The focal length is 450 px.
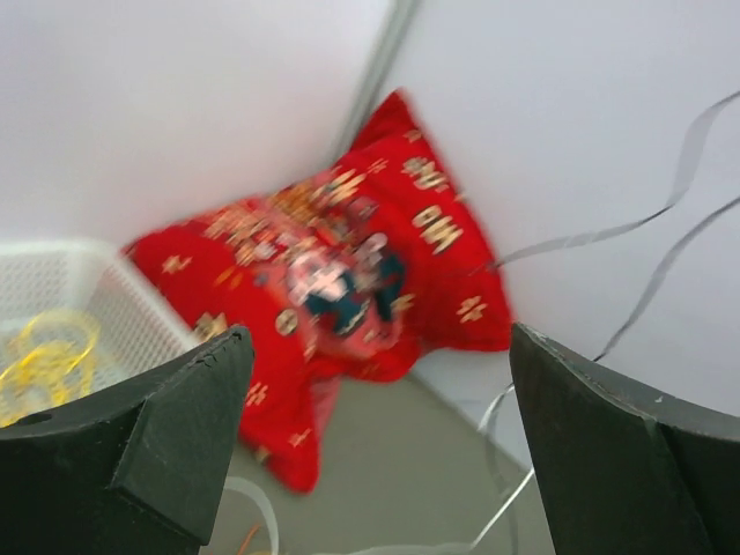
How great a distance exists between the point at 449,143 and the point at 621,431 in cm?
79.6

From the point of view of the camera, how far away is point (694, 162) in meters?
0.624

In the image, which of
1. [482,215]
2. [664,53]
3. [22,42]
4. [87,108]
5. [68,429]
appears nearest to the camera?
[68,429]

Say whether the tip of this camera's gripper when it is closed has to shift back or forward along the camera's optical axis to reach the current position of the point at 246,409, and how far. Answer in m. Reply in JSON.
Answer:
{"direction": "forward", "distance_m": 0.405}

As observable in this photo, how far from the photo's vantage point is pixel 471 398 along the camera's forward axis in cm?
84.5

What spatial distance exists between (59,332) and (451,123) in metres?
0.692

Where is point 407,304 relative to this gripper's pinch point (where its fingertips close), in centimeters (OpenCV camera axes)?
(5.4, 2.7, 64.4)

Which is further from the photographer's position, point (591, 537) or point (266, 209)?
point (266, 209)

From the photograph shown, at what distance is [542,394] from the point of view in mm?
116

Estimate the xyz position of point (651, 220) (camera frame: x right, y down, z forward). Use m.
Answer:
(0.409, -0.086, 0.665)

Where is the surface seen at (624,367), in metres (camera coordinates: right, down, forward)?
(0.399, 0.142, 0.718)

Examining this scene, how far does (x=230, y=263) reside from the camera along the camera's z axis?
0.640 metres

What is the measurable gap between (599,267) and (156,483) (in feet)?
2.455

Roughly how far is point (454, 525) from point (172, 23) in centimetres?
74.7

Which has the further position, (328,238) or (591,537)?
(328,238)

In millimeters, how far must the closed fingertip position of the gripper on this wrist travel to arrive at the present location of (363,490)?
515

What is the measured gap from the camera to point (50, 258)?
573 mm

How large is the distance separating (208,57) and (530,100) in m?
0.495

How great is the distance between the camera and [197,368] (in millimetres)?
105

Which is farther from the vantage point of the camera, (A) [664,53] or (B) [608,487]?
(A) [664,53]

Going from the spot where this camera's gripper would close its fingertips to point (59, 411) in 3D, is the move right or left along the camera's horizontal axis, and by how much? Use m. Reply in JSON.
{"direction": "left", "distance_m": 0.058}

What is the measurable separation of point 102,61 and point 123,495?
23.50 inches

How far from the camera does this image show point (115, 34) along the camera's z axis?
51.3cm

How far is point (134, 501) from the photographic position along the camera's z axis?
0.079 m

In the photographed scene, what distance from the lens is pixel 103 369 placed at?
56.9cm

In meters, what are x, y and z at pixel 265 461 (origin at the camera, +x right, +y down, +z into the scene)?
(-0.137, 0.227, 0.555)

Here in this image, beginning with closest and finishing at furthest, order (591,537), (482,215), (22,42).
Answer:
(591,537) → (22,42) → (482,215)
